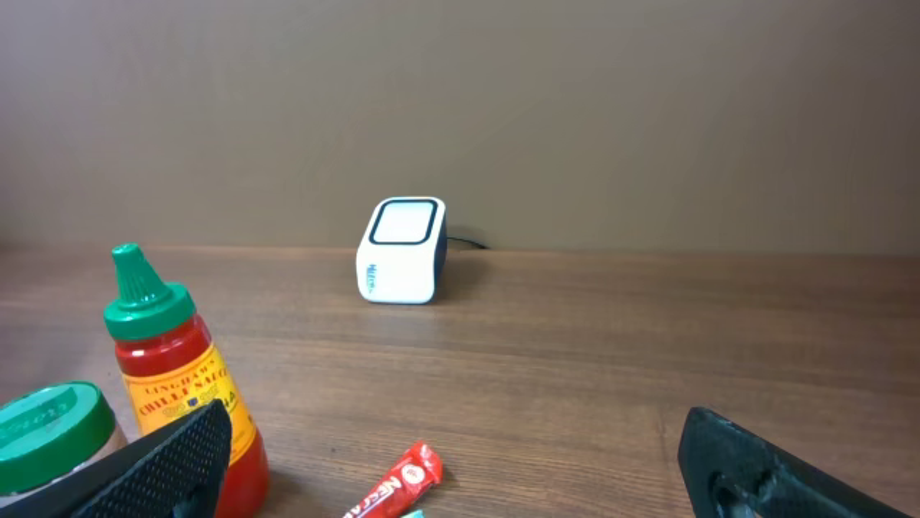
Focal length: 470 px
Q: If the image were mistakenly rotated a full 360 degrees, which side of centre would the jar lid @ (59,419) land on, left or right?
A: left
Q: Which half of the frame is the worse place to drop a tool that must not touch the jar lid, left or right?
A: left
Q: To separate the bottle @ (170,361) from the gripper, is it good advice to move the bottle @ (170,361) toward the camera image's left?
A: yes
